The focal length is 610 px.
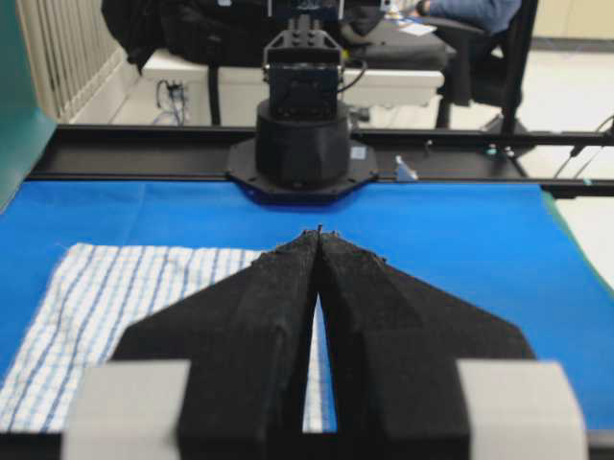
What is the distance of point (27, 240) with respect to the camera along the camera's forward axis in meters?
0.707

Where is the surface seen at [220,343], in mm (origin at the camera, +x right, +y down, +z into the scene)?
(-10, 15, 78)

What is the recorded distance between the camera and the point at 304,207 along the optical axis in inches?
30.65

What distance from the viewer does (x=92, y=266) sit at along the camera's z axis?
66.2 centimetres

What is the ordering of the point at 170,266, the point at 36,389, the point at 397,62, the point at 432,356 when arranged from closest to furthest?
the point at 432,356
the point at 36,389
the point at 170,266
the point at 397,62

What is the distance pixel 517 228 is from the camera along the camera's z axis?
0.746 m

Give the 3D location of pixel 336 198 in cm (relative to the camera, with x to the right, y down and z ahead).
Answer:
(5.0, -3.2, 77.7)

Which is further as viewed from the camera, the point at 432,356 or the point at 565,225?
the point at 565,225

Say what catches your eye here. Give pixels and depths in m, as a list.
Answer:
- black chair [480, 57]: 1.855 m
- black rail [145, 148]: 0.924 m

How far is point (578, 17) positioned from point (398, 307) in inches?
175.30

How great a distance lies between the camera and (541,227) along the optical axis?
0.749 meters

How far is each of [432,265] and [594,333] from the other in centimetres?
17.5

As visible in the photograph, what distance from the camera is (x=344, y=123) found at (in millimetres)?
759

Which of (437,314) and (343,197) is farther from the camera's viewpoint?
(343,197)

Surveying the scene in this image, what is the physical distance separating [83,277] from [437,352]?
62.1 cm

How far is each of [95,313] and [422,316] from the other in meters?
0.558

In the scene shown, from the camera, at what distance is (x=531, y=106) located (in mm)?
3161

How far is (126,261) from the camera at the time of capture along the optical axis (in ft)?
2.202
